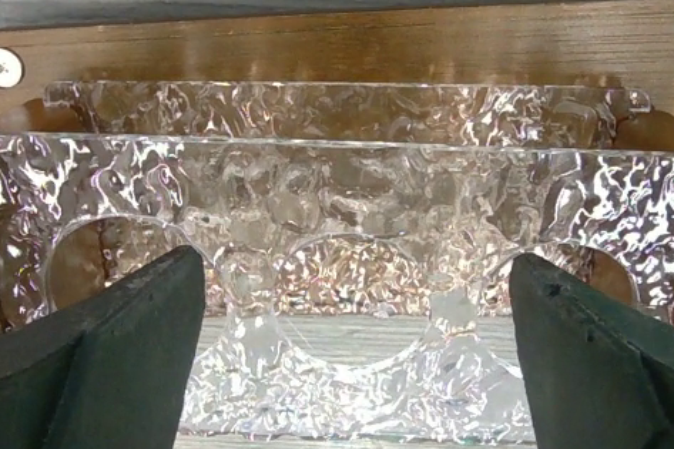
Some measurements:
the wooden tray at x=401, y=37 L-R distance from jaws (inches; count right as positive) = 0.5
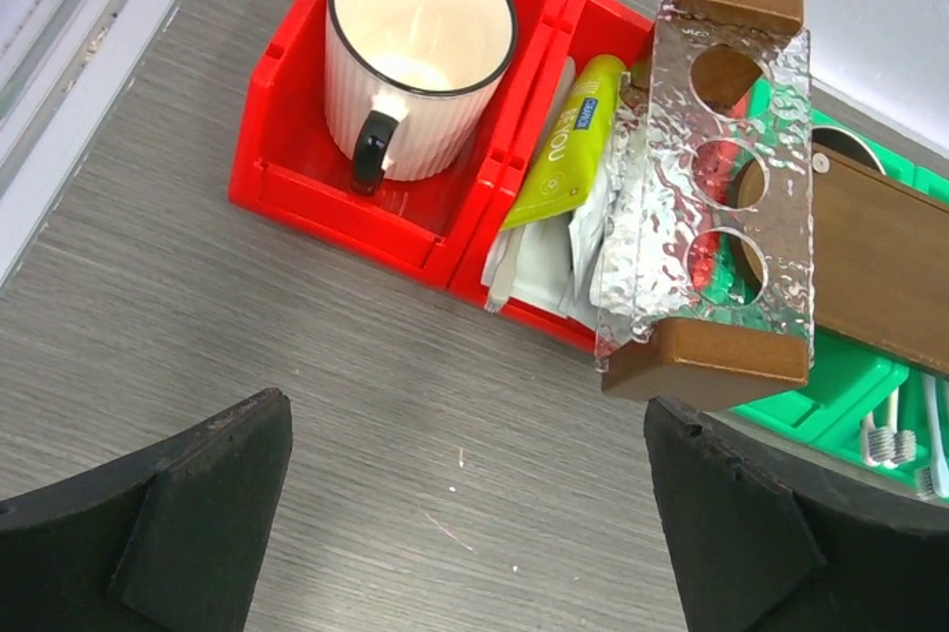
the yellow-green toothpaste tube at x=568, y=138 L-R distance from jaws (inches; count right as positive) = 1.9
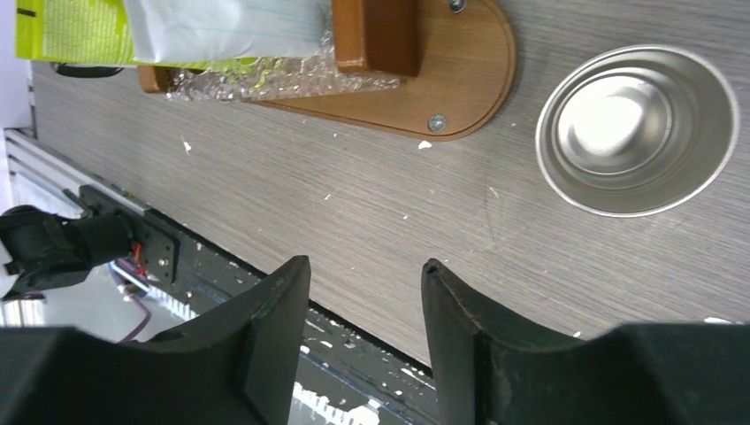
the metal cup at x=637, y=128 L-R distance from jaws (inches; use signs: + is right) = 6.7
